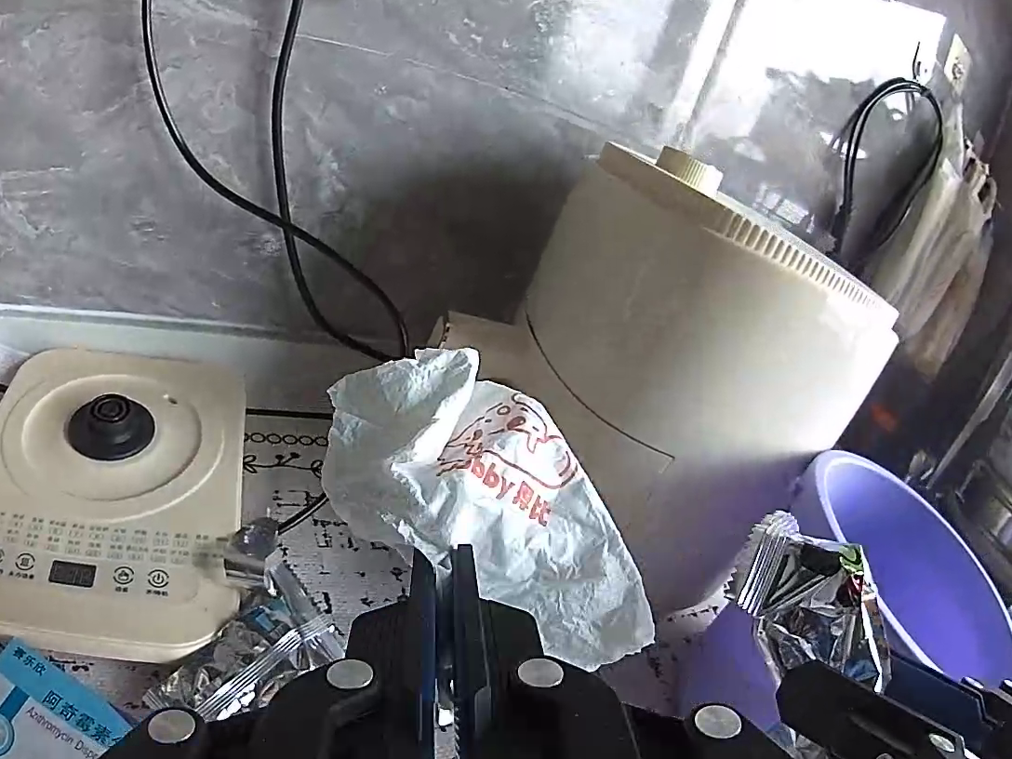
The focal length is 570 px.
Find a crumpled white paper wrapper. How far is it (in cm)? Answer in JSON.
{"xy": [486, 501], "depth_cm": 12.8}
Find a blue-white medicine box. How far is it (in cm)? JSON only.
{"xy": [33, 717], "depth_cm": 17.2}
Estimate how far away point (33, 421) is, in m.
0.291
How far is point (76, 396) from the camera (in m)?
0.320
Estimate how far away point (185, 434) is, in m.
0.331
